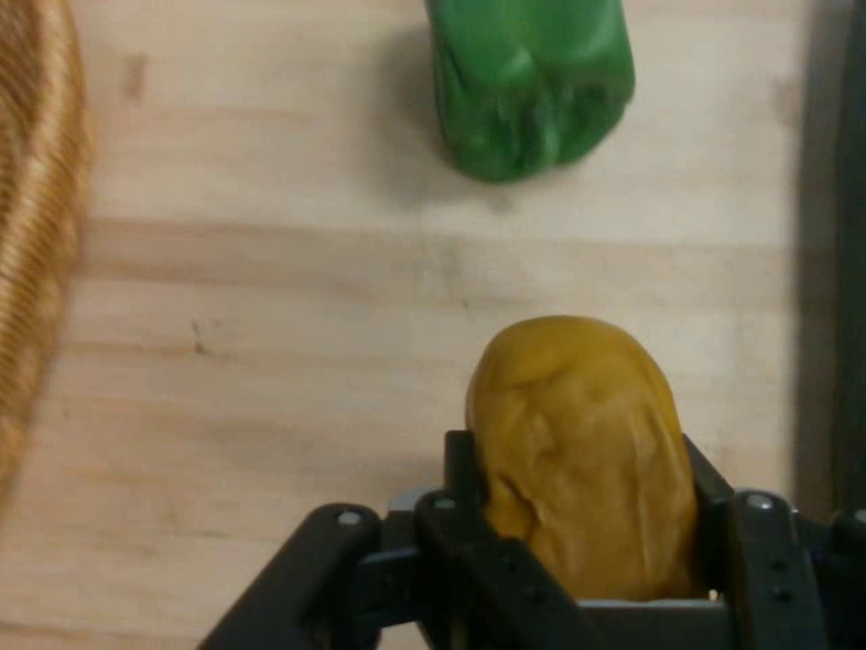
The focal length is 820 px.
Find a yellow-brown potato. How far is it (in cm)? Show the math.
Pixel: (583, 454)
Opposite edges: (487, 485), (683, 443)
Size in the image = √((683 − 487)² + (485 − 443)²) = 200 px
True size ≈ 3.7 cm
Distance = focal length × true size / size in the image = 820 × 3.7 / 200 = 15.2 cm
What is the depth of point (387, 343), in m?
0.282
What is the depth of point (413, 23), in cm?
31.3
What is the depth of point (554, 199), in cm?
29.4
